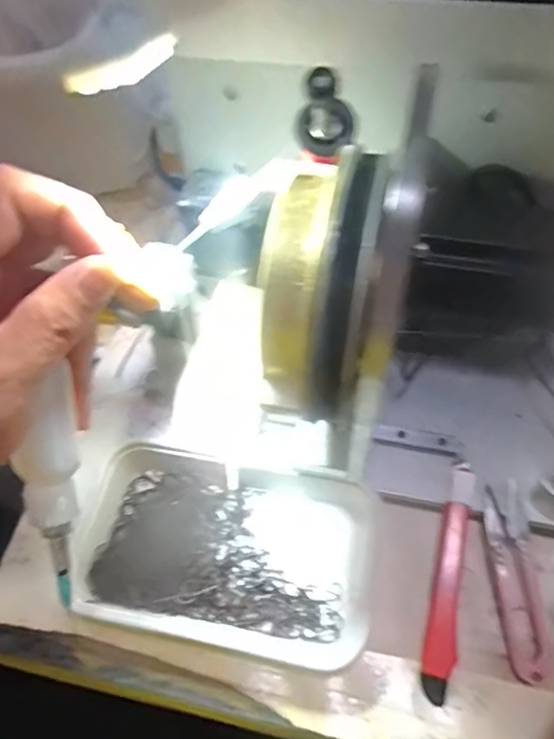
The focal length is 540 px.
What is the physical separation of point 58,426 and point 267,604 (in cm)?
16.5

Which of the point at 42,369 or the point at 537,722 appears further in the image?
the point at 537,722

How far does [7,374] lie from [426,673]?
0.253 meters

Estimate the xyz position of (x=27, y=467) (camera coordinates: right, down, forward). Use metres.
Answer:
(-0.107, 0.042, 0.231)

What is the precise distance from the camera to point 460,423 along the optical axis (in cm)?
35.6

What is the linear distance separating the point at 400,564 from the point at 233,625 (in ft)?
0.336

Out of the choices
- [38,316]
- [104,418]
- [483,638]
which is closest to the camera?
[38,316]

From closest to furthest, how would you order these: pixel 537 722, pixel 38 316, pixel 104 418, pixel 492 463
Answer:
pixel 38 316 < pixel 537 722 < pixel 492 463 < pixel 104 418

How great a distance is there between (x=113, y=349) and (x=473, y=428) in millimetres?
275

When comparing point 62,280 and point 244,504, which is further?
point 244,504

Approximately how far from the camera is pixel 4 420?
198mm

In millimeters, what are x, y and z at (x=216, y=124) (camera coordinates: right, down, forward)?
(-42, -170, 381)

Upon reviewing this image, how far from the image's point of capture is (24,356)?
20.4 cm

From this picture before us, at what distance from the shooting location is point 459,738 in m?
0.269

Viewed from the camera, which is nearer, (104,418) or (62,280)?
(62,280)

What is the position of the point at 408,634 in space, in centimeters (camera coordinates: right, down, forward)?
(7.4, 14.9, 30.0)

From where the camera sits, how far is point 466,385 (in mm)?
371

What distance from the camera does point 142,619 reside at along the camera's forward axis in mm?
298

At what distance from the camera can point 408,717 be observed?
0.906ft

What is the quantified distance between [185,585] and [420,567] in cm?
13.8

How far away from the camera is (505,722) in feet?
0.891

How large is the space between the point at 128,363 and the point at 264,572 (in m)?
0.191

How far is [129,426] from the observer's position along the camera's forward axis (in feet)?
1.219
